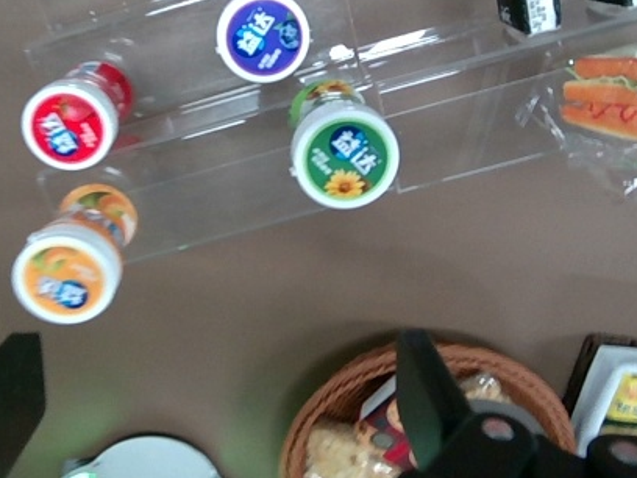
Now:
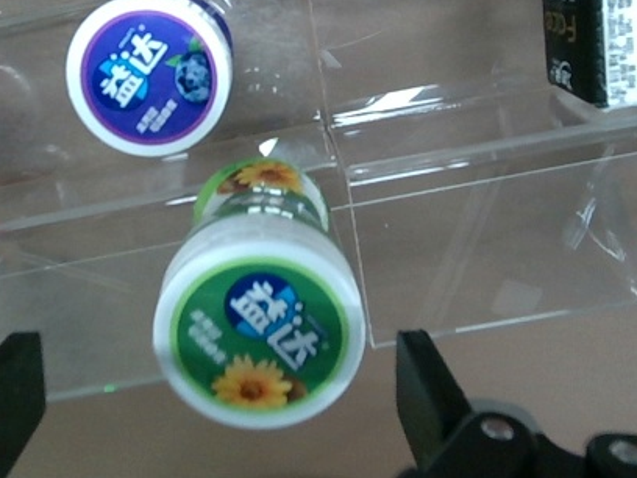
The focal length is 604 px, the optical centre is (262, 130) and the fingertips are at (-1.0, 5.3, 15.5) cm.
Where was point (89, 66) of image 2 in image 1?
[230, 33]
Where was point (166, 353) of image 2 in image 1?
[301, 172]
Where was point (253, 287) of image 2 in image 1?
[343, 133]
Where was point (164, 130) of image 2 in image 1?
[274, 66]
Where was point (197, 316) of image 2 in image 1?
[316, 151]
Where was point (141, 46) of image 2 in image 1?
[259, 19]
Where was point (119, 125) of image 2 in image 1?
[248, 66]
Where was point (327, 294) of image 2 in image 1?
[379, 135]
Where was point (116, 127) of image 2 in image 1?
[247, 67]
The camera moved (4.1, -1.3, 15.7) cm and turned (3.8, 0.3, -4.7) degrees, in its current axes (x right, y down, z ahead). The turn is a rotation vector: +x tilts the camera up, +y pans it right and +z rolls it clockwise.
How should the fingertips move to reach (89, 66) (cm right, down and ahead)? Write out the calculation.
In image 1: (230, 33)
Lens distortion: small
With the camera's turn undone = (230, 33) rotated by (-3.8, -0.3, 4.7) degrees = (233, 71)
Disparity in x = 233 - 89 = 144 px
Pixels from centre = 233 - 262 = -29 px
Depth = (focal length × move right - pixels from centre × move ahead) / disparity = (604 × 4.1 - (-29) × 15.7) / 144 = (2476.4 - (-455.3)) / 144 = 2931.7 / 144 = 20.4 cm
Right of the camera = (x - centre x) × depth / focal length = (89 - 262) × 20.4 / 604 = -5.8 cm
Down from the camera = (y - centre y) × depth / focal length = (66 - 130) × 20.4 / 604 = -2.2 cm
From the fingertips = (right, down, depth) - fingertips = (-5.8, -2.2, 20.4) - (-1.0, 5.3, 15.5) = (-4.8, -7.5, 4.9) cm
Would the fingertips close on that exact spot? no
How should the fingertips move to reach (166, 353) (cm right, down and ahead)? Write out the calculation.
In image 1: (301, 172)
Lens distortion: small
With the camera's turn undone = (301, 172) rotated by (-3.8, -0.3, 4.7) degrees = (293, 215)
Disparity in y = 215 - 353 = -138 px
Pixels from centre = 215 - 130 = 85 px
Depth = (focal length × move down - pixels from centre × move ahead) / disparity = (604 × (-1.3) - 85 × 15.7) / (-138) = (-785.2 - 1334.5) / (-138) = -2119.7 / (-138) = 15.4 cm
Right of the camera = (x - centre x) × depth / focal length = (166 - 262) × 15.4 / 604 = -2.4 cm
Down from the camera = (y - centre y) × depth / focal length = (353 - 130) × 15.4 / 604 = 5.7 cm
From the fingertips = (right, down, depth) - fingertips = (-2.4, 5.7, 15.4) - (-1.0, 5.3, 15.5) = (-1.4, 0.4, -0.1) cm
Would the fingertips close on that exact spot? yes
